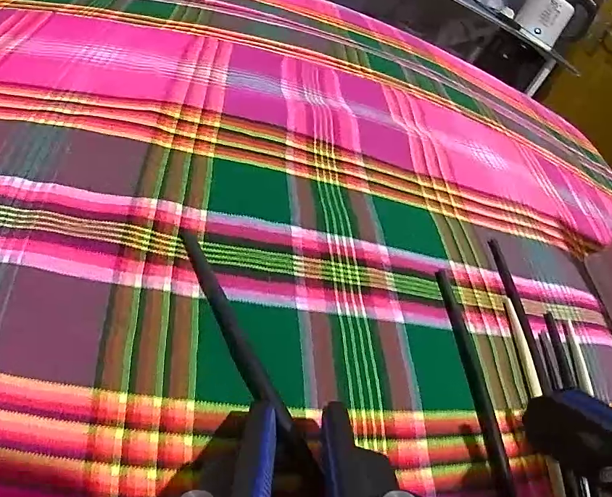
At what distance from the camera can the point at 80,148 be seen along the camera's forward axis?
0.166m

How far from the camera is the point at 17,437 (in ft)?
0.301

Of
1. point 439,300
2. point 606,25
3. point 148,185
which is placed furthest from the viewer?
point 606,25

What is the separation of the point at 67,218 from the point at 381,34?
0.416m

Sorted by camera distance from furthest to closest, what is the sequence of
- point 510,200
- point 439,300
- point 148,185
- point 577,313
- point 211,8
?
1. point 211,8
2. point 510,200
3. point 577,313
4. point 439,300
5. point 148,185

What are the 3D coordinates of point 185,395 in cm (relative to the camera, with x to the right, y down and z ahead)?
(-3.5, 4.2, 11.9)

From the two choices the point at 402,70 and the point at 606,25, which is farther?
the point at 606,25

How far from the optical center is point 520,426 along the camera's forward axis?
0.158 m

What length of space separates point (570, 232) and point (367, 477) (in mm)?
288

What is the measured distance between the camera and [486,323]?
0.623 ft

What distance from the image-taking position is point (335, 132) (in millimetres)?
243

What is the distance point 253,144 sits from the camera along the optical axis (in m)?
0.209

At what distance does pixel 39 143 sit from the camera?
0.160 m

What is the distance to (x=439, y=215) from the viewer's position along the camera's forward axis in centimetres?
23.3

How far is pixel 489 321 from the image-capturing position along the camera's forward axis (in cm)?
19.1

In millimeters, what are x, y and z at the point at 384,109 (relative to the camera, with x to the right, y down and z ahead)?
(53, -96, 293)

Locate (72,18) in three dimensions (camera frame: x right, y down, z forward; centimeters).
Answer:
(-15.5, -16.1, 24.4)

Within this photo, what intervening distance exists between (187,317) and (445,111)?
0.284 m

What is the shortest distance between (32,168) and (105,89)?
6.8cm

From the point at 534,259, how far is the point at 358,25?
32.7 cm

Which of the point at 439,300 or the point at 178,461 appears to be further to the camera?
the point at 439,300

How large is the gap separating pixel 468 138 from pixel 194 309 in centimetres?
26.3

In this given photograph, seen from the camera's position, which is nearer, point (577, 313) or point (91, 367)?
point (91, 367)
